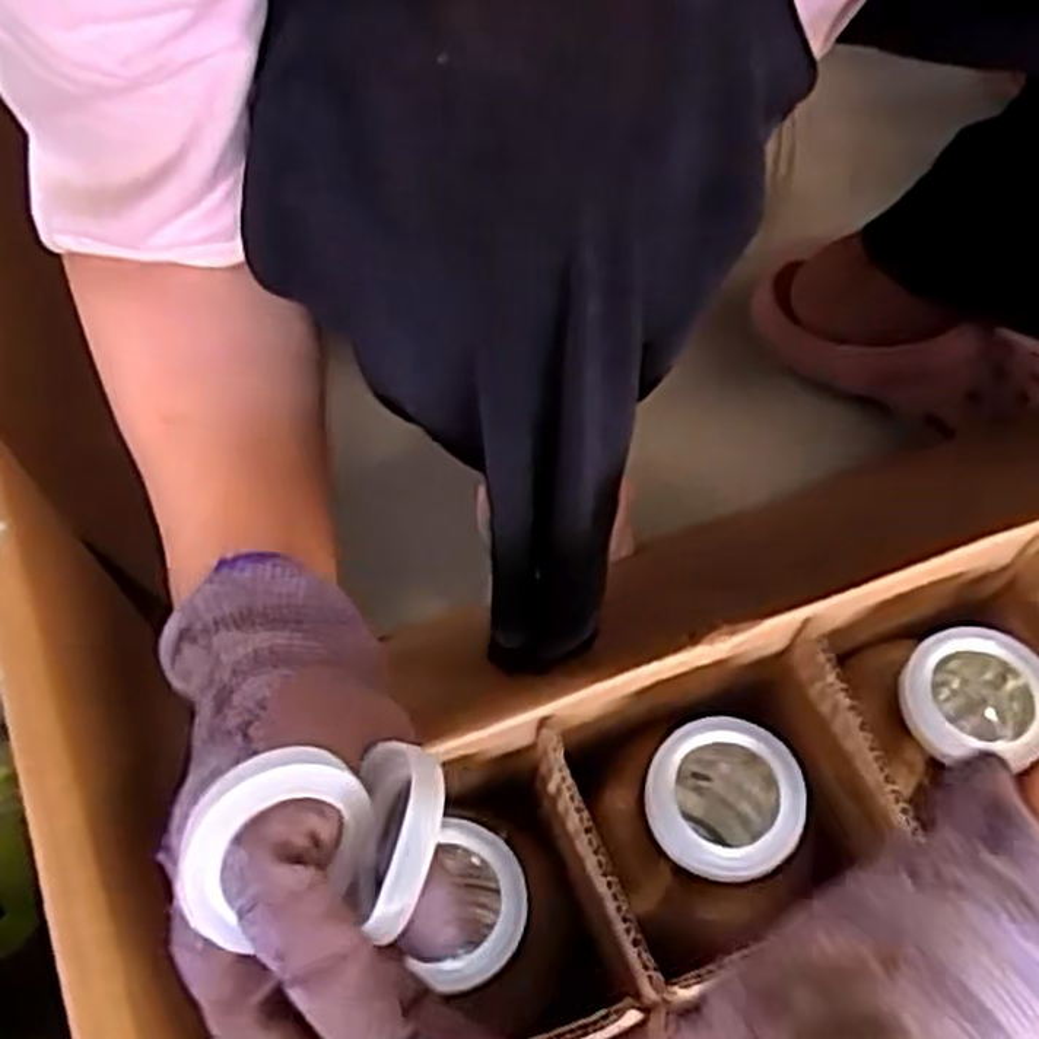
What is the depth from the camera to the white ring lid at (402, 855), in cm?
29.1
